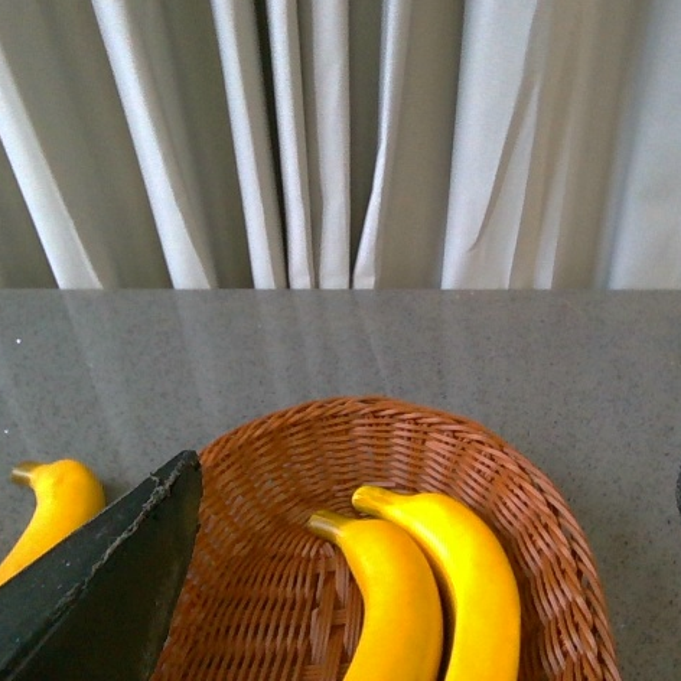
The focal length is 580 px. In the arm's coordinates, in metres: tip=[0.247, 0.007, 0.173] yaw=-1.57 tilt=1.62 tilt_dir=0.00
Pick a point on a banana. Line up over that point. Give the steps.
Banana: pixel (400, 645)
Going straight down, the gripper lands: below the picture
Offset right in the picture: about -0.010 m
Offset up in the picture: about 0.086 m
Picture right, in the arm's axes = (cos(yaw), sin(yaw)) = (cos(-1.57), sin(-1.57)) = (0.001, -1.000)
Picture up, in the arm's axes = (-sin(yaw), cos(yaw)) = (1.000, 0.001)
Move = offset right * picture right + offset up * picture up = -0.010 * (0.001, -1.000) + 0.086 * (1.000, 0.001) = (0.086, 0.010) m
New position = tip + move = (0.247, 0.007) + (0.086, 0.010) = (0.333, 0.017) m
Length of the move = sqrt(0.086^2 + 0.010^2) = 0.087 m
Lined up before the move (within 0.02 m)? 0.087 >= 0.02, so no
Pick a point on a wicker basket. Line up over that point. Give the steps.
Wicker basket: pixel (269, 605)
Going straight down, the gripper lands: below the picture
Offset right in the picture: about -0.084 m
Offset up in the picture: about 0.140 m
Picture right, in the arm's axes = (cos(yaw), sin(yaw)) = (cos(-1.57), sin(-1.57)) = (0.001, -1.000)
Picture up, in the arm's axes = (-sin(yaw), cos(yaw)) = (1.000, 0.001)
Move = offset right * picture right + offset up * picture up = -0.084 * (0.001, -1.000) + 0.140 * (1.000, 0.001) = (0.140, 0.084) m
New position = tip + move = (0.247, 0.007) + (0.140, 0.084) = (0.387, 0.091) m
Length of the move = sqrt(0.140^2 + 0.084^2) = 0.163 m
Lined up before the move (within 0.02 m)? 0.163 >= 0.02, so no
